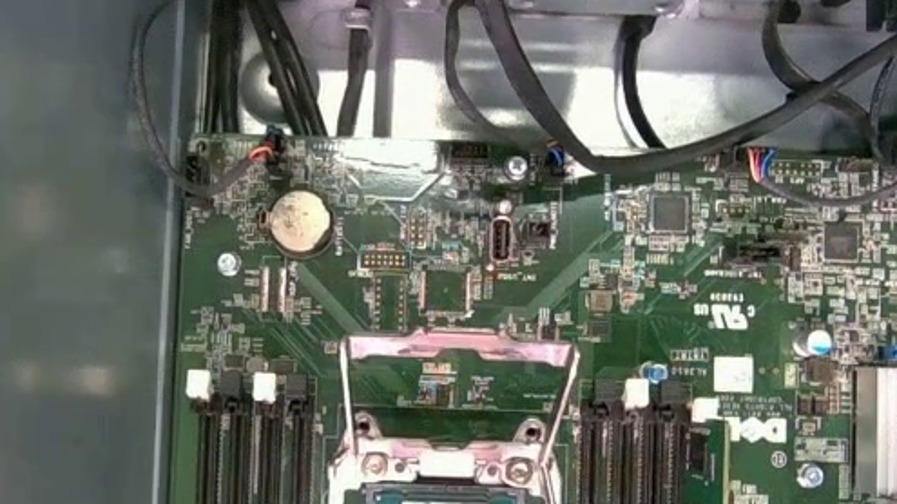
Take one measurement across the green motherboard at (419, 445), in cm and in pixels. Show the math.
Actual size ≈ 22.7 cm
Opposite edges: (173, 441), (865, 453)
Size in pixels = sqrt((865 - 173)^2 + (453 - 441)^2) = 692 px
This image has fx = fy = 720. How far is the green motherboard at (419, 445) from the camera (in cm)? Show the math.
Depth = focal length * actual size / size in pixels = 720 * 22.7 / 692 = 23.6 cm
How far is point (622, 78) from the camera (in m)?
0.253
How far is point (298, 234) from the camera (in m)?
0.233
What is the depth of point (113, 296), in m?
0.195
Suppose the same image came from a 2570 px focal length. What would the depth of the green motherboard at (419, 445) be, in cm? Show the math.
Depth = focal length * actual size / size in pixels = 2570 * 22.7 / 692 = 84.3 cm
